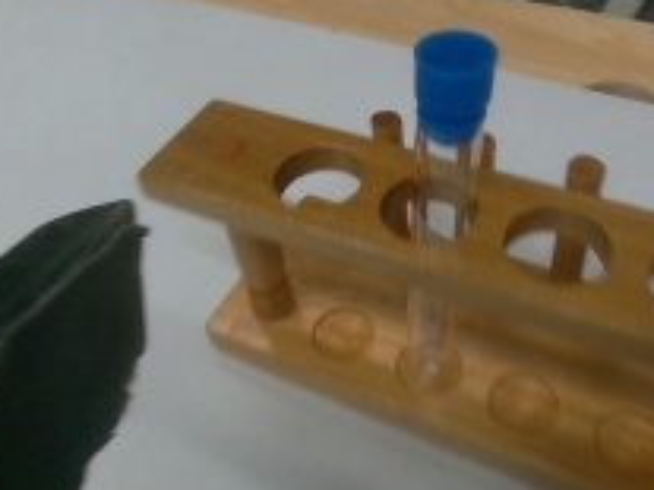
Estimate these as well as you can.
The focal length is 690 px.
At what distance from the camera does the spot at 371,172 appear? 167 mm
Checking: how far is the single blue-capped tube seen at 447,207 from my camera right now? 154 mm
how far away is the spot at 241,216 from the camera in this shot 169 mm
